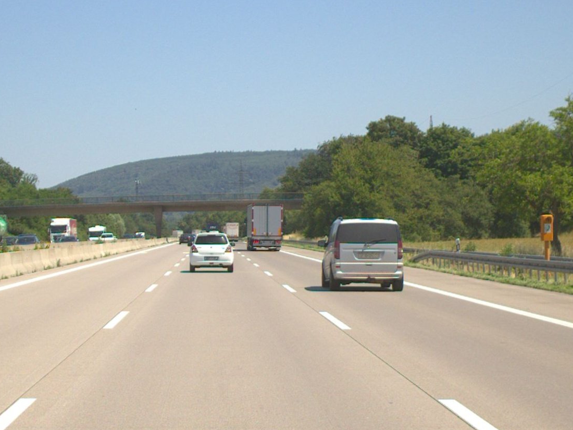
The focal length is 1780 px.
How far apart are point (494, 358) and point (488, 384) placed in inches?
137

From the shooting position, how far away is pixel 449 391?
1701 centimetres

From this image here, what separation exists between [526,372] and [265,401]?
4.39 m

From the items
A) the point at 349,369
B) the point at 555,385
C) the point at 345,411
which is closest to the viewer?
the point at 345,411

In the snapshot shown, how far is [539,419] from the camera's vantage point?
570 inches

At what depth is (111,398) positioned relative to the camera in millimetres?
15958

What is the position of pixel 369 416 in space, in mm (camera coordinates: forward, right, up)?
(14791, 684, -1659)

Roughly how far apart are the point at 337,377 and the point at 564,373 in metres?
2.61

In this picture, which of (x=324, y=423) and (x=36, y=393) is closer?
(x=324, y=423)

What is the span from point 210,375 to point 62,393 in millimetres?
2661

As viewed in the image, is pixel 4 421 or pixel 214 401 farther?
pixel 214 401

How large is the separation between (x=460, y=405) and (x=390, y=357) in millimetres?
5808

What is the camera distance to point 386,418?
14518 millimetres

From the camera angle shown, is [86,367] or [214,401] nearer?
[214,401]

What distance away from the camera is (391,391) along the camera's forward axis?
16959 mm

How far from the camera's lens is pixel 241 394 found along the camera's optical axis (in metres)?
16.5

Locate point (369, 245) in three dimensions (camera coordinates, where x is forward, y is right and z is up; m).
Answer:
(44.85, 2.08, -0.77)

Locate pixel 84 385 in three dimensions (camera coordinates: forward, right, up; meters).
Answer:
(17.26, -1.97, -1.65)

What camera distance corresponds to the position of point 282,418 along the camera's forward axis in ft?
47.2

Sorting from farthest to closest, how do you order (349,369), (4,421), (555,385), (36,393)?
1. (349,369)
2. (555,385)
3. (36,393)
4. (4,421)

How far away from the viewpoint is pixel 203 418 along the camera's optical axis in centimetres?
1439

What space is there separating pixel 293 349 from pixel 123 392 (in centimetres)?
628

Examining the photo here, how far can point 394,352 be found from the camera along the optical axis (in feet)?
72.9
